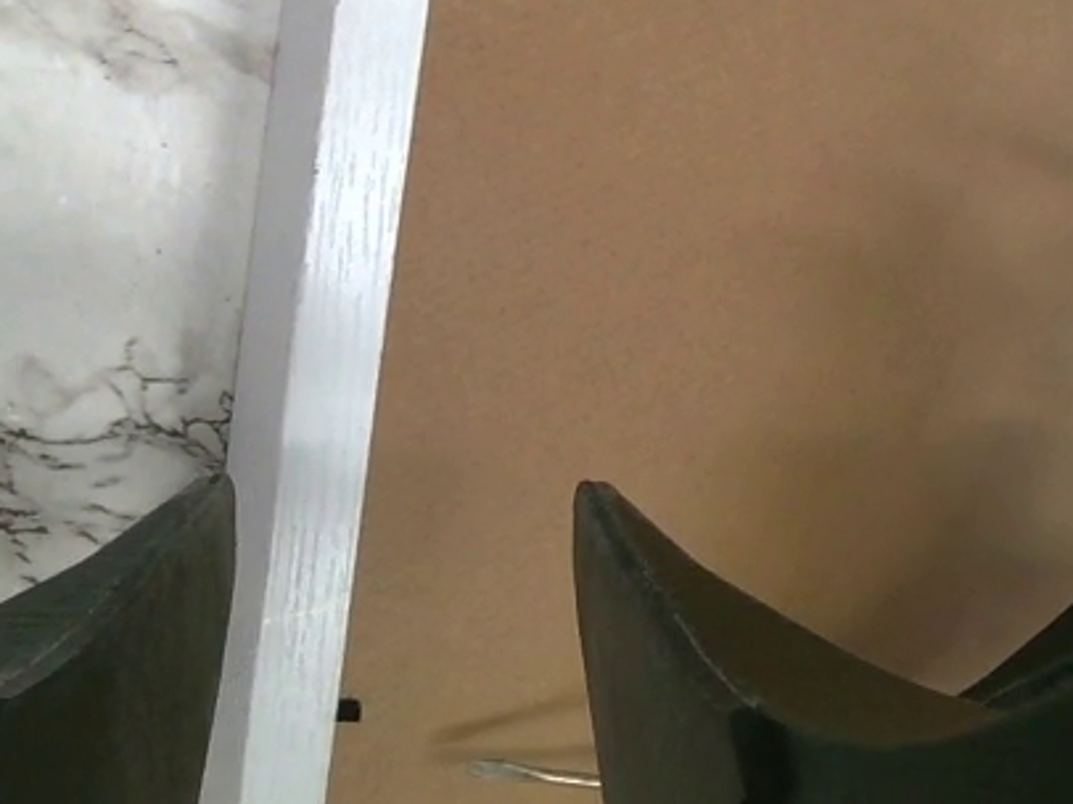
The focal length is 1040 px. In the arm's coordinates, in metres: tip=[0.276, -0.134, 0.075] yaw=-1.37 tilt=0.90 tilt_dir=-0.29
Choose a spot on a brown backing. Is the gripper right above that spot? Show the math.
Brown backing: at (844, 35)
Spot straight below the gripper: (298, 459)
Offset right in the image ~ 0.140 m
Offset up in the image ~ 0.087 m
Image right, in the arm's axes = (cos(yaw), sin(yaw)) = (cos(-1.37), sin(-1.37)) = (0.199, -0.980)
Image up, in the arm's axes = (-sin(yaw), cos(yaw)) = (0.980, 0.199)
Move = offset right * image right + offset up * image up = 0.140 * (0.199, -0.980) + 0.087 * (0.980, 0.199) = (0.113, -0.120) m
New position = tip + move = (0.276, -0.134) + (0.113, -0.120) = (0.389, -0.254) m
Distance to move = sqrt(0.113**2 + (-0.120)**2) = 0.165 m
Lined up (within 0.02 m)? 0.165 >= 0.02, so no
